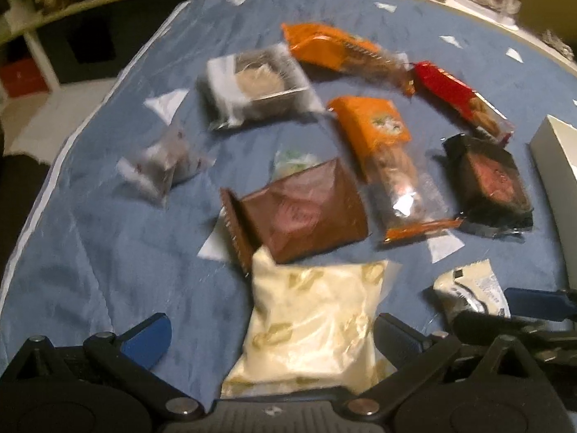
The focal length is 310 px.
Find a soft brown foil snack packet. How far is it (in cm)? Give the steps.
Position in the image: (311, 212)
Endpoints: (284, 177), (306, 255)
Size in the image = √((306 − 284)² + (255 − 177)²) = 81 px
True size ≈ 4.8 cm
Distance from the camera = focal length × true size / size in the image = 310 × 4.8 / 81 = 18.4 cm
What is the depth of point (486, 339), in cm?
11.6
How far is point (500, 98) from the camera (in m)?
0.28
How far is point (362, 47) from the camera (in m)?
0.23
